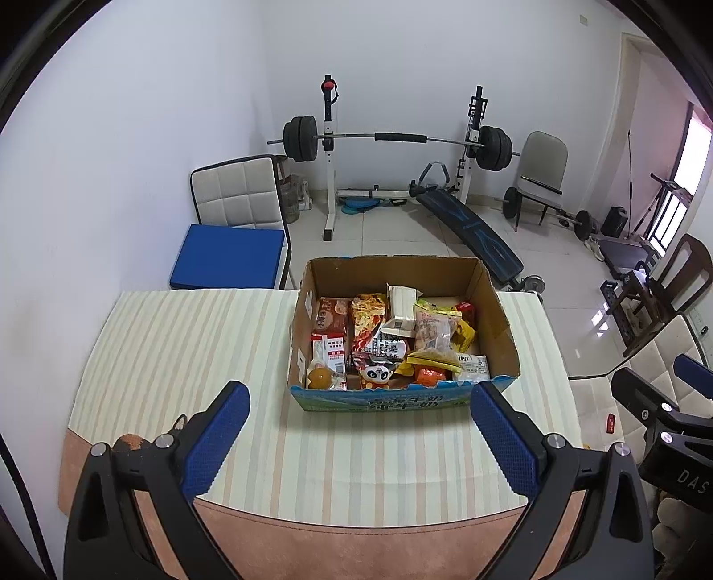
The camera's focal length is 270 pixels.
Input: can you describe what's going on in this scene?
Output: a cardboard box full of packaged snacks sits on a table with a striped cloth, with black gripper arms reaching in from the bottom. behind it is a white-walled room with a barbell on a rack, a workout bench and a few chairs.
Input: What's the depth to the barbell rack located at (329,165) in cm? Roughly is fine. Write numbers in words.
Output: one hundred eighty centimetres
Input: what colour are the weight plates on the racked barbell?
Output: the weight plates are black.
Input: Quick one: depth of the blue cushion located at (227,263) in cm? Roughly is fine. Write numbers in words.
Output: ninety-eight centimetres
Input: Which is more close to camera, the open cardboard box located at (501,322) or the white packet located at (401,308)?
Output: the open cardboard box
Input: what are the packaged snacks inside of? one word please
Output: box
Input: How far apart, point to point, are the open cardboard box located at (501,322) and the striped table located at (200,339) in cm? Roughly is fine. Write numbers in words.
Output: fifty-eight centimetres
